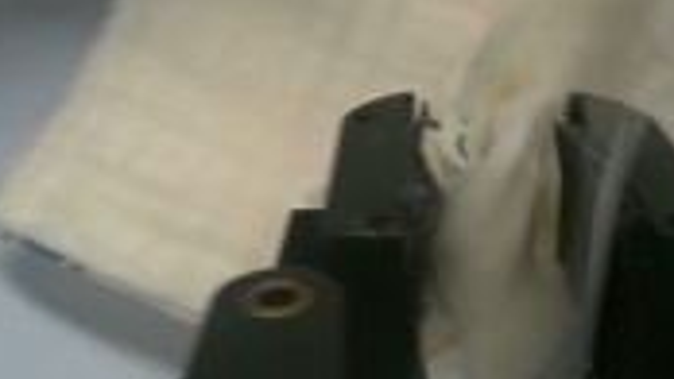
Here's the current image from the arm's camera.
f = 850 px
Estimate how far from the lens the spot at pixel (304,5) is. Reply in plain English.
The spot at pixel (304,5) sits 16.6 cm from the camera.
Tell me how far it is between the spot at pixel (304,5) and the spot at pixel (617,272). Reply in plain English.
The 3D distance between the spot at pixel (304,5) and the spot at pixel (617,272) comes to 10.3 cm.
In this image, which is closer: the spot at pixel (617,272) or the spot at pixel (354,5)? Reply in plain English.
Of the spot at pixel (617,272) and the spot at pixel (354,5), the camera is closer to the spot at pixel (617,272).
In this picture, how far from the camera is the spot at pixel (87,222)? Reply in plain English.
Relative to the camera, the spot at pixel (87,222) sits at a depth of 14.7 cm.
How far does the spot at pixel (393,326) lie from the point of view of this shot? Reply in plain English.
Measured from the camera, the spot at pixel (393,326) is 7.9 cm away.
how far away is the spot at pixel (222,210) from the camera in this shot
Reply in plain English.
The camera is separated from the spot at pixel (222,210) by 14.6 cm.
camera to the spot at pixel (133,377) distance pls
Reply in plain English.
In this image, the depth of the spot at pixel (133,377) is roughly 15.1 cm.
